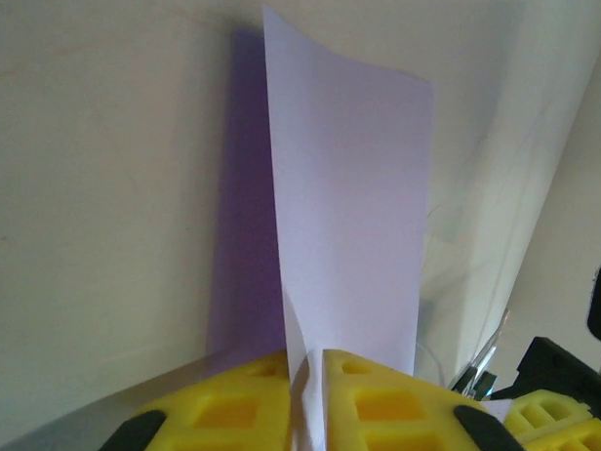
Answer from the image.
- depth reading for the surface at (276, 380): 7.4 cm
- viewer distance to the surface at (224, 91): 7.3 cm
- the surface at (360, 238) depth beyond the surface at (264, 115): 4.7 cm
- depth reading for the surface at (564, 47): 30.5 cm
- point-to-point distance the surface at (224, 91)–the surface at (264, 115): 1.2 cm
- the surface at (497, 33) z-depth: 17.7 cm
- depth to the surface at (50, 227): 5.7 cm
